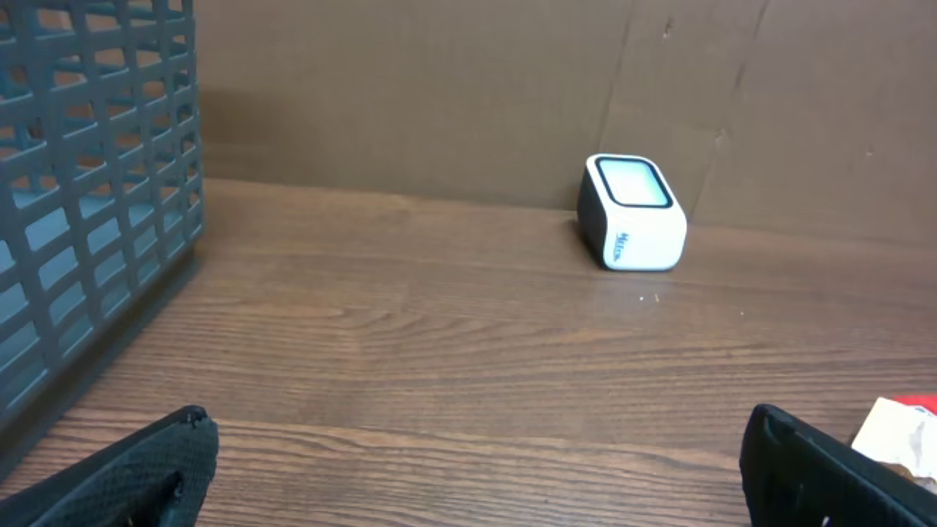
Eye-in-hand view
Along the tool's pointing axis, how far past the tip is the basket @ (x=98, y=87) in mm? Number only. 198
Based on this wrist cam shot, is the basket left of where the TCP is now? Yes
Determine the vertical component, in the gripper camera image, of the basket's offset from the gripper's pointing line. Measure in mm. up by 47
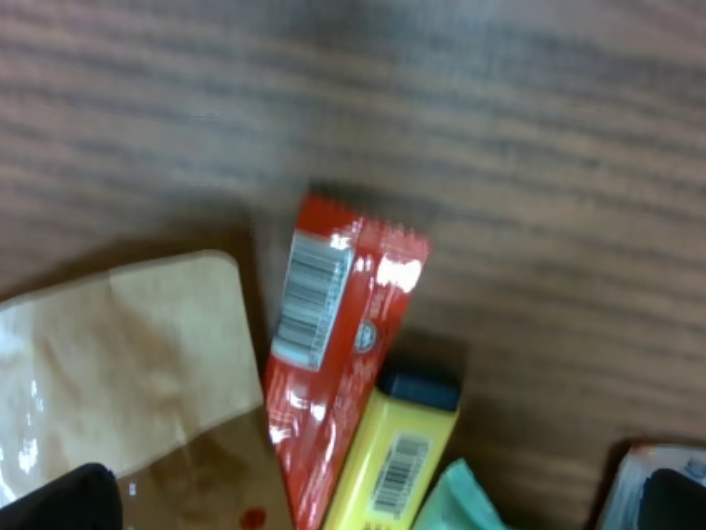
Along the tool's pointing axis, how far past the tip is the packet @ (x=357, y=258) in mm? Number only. 53
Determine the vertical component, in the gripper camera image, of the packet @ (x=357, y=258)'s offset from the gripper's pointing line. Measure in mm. up by 25
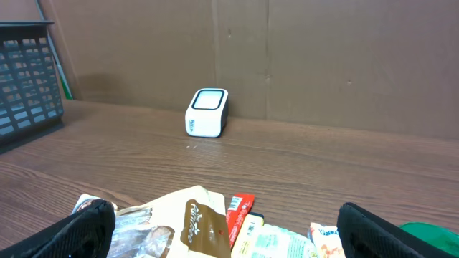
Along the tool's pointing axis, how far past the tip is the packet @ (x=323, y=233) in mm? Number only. 122
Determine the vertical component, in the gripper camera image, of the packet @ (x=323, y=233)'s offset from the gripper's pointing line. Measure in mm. down by 153
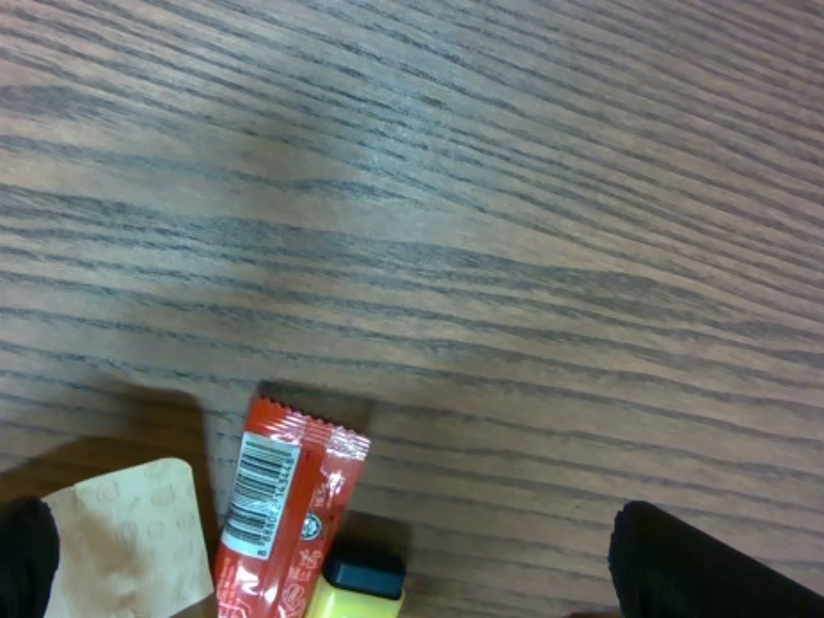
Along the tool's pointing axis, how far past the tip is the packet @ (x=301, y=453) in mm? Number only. 52
